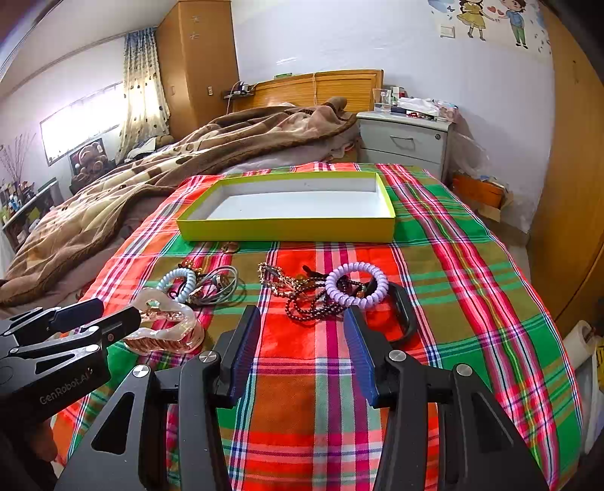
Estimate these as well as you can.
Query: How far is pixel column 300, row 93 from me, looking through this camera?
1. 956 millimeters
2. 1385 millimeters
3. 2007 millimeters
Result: 2. 1385 millimeters
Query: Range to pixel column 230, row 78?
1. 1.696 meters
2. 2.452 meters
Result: 1. 1.696 meters
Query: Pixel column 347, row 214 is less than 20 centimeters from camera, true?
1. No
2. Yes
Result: 1. No
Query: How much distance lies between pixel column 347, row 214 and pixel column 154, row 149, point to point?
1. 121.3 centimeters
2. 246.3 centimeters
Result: 2. 246.3 centimeters
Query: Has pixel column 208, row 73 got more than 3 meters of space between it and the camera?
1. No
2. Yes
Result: 1. No
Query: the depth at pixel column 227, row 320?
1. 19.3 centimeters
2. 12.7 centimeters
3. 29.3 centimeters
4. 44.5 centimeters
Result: 1. 19.3 centimeters
